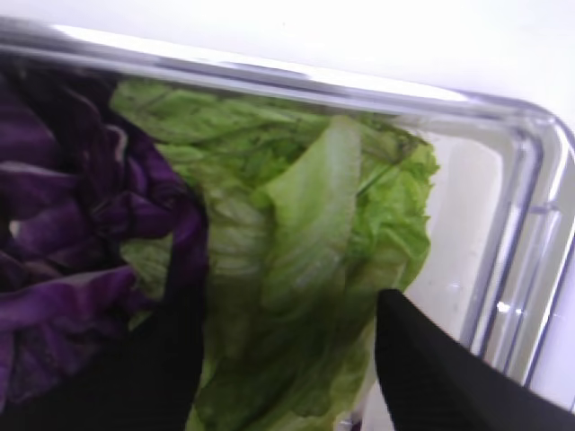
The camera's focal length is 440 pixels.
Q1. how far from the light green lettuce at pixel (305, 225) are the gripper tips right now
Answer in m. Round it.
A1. 0.03 m

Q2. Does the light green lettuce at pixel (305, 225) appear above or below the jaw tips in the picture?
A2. above

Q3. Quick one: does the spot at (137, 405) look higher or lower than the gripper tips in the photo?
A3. lower

